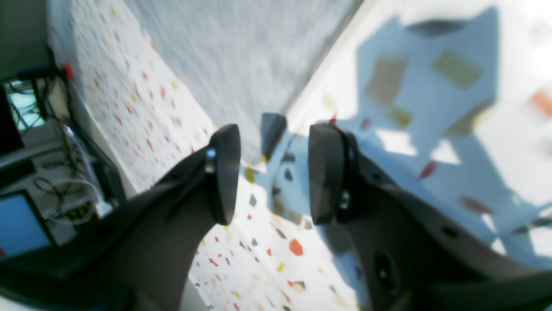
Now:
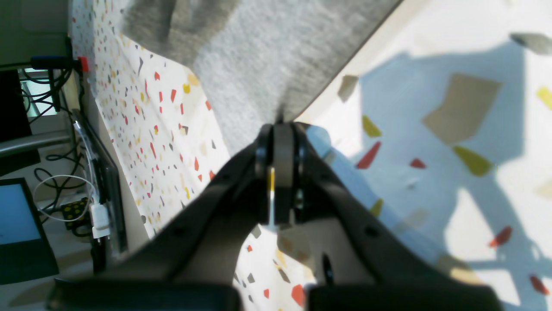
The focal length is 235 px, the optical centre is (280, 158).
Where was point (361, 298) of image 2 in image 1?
on the gripper
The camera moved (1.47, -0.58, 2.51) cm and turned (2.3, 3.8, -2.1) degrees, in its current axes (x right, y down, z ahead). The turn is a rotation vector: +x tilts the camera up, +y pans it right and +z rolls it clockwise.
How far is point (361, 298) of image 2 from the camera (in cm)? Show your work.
In image 1: it moves with the camera, so can't triangulate
Depth by eye ≈ 4.0 cm
